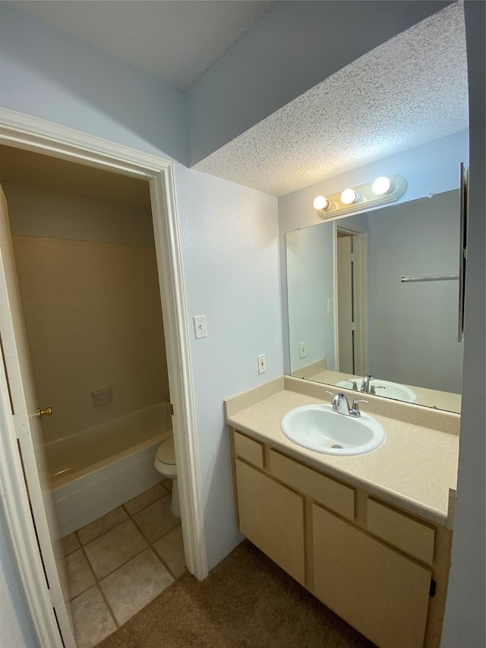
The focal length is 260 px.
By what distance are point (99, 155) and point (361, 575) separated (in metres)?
1.88

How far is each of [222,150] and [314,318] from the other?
109cm

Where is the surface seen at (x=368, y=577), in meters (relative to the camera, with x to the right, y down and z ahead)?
(0.47, 0.95, 0.98)

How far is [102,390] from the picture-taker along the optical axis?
2.45m

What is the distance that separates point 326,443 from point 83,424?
6.99 ft

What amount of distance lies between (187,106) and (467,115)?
1.13m

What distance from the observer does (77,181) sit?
1917mm

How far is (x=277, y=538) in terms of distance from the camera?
131 cm

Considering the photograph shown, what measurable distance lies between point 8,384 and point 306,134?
4.60 ft

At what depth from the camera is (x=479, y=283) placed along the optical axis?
1.52 ft

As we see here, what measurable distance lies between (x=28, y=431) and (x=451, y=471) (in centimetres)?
150

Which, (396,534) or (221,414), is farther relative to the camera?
(221,414)

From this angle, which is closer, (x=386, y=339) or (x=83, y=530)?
(x=386, y=339)

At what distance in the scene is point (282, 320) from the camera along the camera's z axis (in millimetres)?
1775

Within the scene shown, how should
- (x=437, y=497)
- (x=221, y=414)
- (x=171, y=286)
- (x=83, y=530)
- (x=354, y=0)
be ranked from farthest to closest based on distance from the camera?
(x=83, y=530) > (x=221, y=414) > (x=171, y=286) > (x=437, y=497) > (x=354, y=0)

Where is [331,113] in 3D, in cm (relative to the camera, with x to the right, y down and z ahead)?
(31, -73, 91)

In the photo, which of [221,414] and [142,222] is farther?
[142,222]

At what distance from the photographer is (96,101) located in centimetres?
97

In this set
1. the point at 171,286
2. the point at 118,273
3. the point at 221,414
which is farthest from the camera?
the point at 118,273

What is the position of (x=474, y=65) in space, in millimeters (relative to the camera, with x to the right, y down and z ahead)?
(386, -430, 438)

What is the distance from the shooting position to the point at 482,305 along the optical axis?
458 millimetres

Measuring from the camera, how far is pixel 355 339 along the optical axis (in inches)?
60.7

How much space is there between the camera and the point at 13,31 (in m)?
0.80
